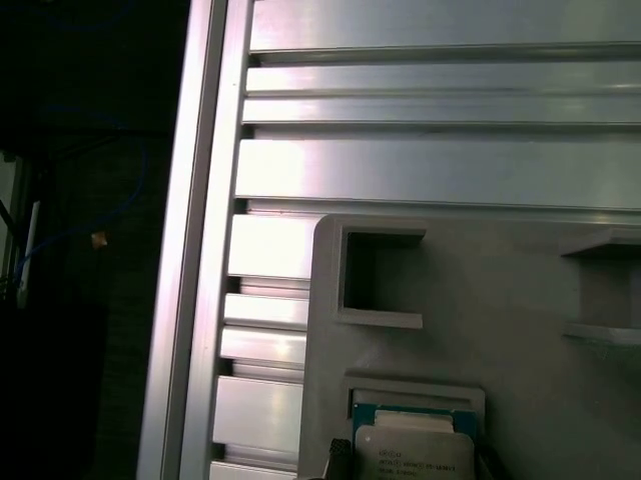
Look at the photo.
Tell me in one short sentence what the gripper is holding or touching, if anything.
The gripper's fingers are at the sides of a computer processor.
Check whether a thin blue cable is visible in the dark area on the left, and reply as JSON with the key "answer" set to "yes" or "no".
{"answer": "yes"}
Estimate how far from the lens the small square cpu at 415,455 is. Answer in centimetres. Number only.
12.5
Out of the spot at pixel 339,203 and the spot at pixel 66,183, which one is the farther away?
spot at pixel 66,183
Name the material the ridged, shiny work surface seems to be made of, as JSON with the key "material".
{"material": "aluminum"}
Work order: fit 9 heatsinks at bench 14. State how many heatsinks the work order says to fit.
9 heatsinks
